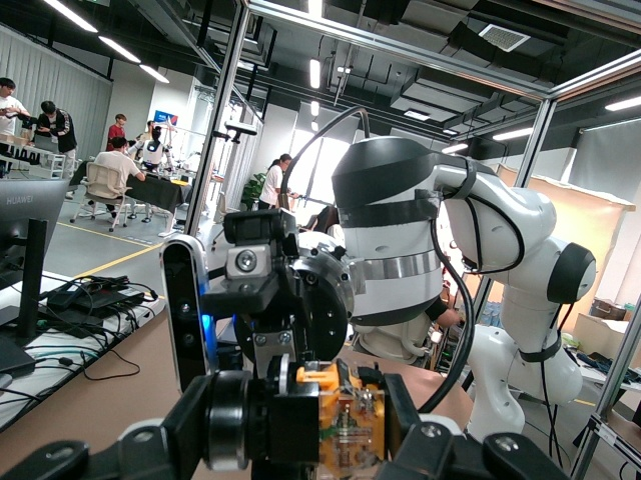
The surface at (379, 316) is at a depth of 38.2 cm.
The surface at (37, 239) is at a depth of 99.9 cm.
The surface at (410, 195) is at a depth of 37.1 cm.
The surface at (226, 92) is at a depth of 137.4 cm.
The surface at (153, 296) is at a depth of 146.1 cm.
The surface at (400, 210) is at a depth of 37.0 cm.
